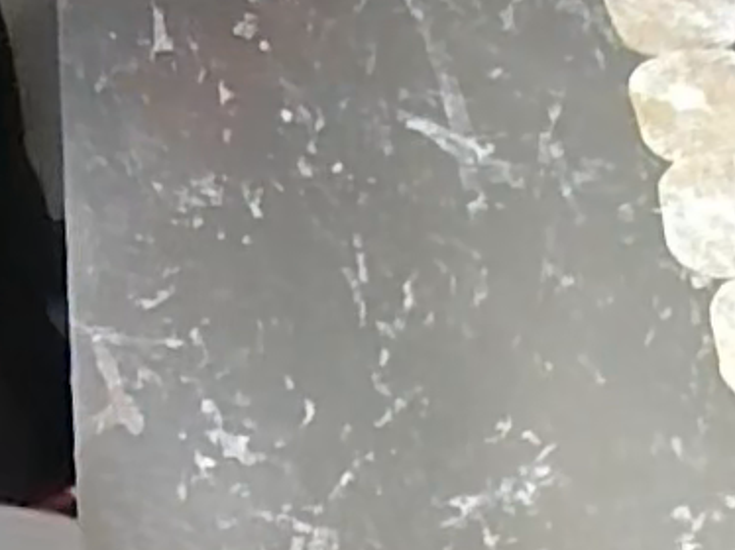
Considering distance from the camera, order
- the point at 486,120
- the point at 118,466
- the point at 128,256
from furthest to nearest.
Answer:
the point at 486,120 > the point at 128,256 > the point at 118,466

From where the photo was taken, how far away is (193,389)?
0.55m

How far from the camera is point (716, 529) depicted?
21.00 inches

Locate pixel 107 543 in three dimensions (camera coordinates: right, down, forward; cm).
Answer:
(-11.7, 12.1, 50.8)

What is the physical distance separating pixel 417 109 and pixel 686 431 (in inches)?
9.05

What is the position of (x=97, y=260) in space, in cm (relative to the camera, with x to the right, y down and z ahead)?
(-13.8, -0.7, 58.1)

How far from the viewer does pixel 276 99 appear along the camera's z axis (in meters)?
0.64

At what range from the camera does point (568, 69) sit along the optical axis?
662mm

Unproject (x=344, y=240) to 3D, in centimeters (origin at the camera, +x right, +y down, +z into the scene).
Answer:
(-1.2, -1.8, 60.0)

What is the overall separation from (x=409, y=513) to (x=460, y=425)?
5.1 centimetres

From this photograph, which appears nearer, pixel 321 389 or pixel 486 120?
pixel 321 389

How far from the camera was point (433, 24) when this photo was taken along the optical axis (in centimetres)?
67.7

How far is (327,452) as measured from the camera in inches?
21.29

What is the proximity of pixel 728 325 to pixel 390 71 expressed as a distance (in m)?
0.23

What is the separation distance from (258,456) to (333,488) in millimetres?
39

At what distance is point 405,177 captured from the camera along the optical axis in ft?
2.03

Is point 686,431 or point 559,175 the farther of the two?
point 559,175

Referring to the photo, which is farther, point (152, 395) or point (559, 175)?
point (559, 175)

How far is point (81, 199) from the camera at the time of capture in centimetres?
59.8

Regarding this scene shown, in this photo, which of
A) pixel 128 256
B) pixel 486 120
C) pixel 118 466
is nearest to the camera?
pixel 118 466

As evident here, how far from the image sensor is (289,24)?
666 mm

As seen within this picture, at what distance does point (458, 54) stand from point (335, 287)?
0.17 metres

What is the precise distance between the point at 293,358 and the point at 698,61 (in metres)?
0.30
